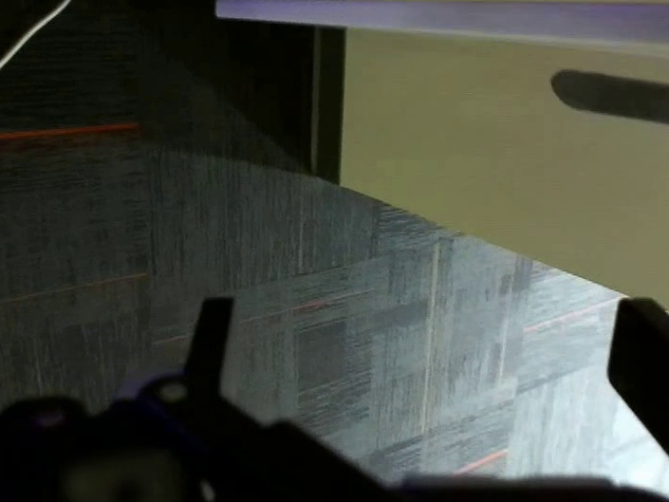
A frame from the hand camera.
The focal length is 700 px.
Of the two, the point at <569, 365> and the point at <212, 65>, the one nearest the camera is the point at <212, 65>.
The depth of the point at <93, 291> is 4.9 feet.
The Euclidean distance from the point at <212, 65> to the point at <307, 353> measures 2.7 feet.
From the lens, the point at <444, 287> is about 7.0 feet away.
The range from the camera to the point at <622, 222> is 3.5 feet.
